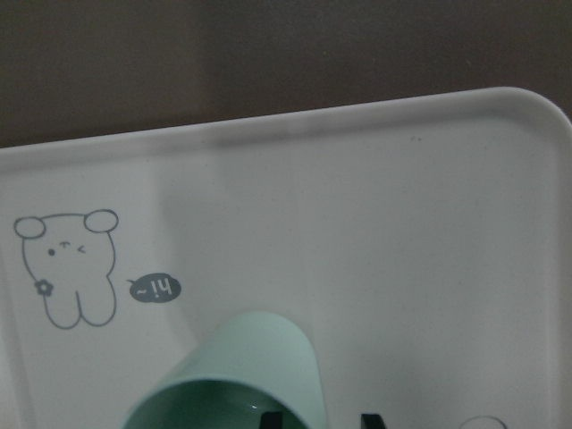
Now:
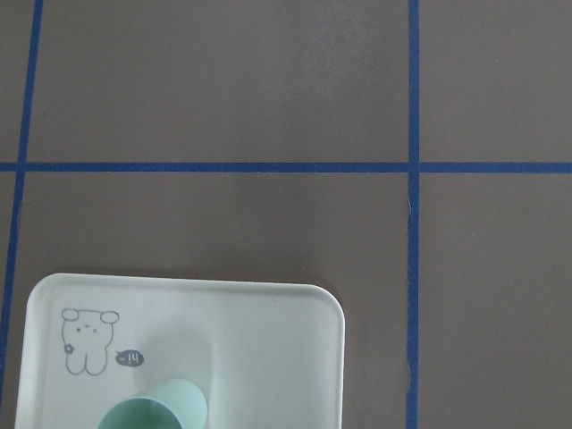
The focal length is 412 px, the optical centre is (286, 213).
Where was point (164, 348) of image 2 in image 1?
[214, 260]
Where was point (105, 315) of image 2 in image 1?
[91, 220]
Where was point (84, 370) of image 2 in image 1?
[80, 319]
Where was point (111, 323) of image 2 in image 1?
[106, 232]
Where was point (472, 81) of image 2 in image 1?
out of view
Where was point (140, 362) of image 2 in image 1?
[176, 292]
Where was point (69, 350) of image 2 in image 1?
[45, 290]
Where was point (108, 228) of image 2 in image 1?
[58, 53]
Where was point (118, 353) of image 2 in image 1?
[132, 282]
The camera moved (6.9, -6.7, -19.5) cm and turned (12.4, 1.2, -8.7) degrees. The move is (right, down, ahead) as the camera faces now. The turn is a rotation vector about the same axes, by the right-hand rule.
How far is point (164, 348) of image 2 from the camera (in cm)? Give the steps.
In image 1: (214, 260)
Lens distortion: small
Without the rotation = (214, 260) rotated by (-12.4, -1.2, 8.7) degrees = (188, 341)
Parallax in x = 188 − 164 = 24 px
Pixels from centre = 188 − 286 = -98 px
Depth = (focal length × move right − pixels from centre × move ahead) ÷ parallax = (412 × 6.9 − (-98) × (-19.5)) ÷ 24 = (2842.8 − 1911) ÷ 24 = 931.8 ÷ 24 = 38.8 cm
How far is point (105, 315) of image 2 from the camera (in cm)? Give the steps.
In image 1: (91, 220)
Lens distortion: small
Without the rotation = (91, 220) rotated by (-12.4, -1.2, 8.7) degrees = (71, 279)
Parallax in y = 279 − 315 = -36 px
Pixels from centre = 279 − 213 = 66 px
Depth = (focal length × move down − pixels from centre × move ahead) ÷ parallax = (412 × (-6.7) − 66 × (-19.5)) ÷ (-36) = (-2760.4 − (-1287)) ÷ (-36) = -1473.4 ÷ (-36) = 40.9 cm
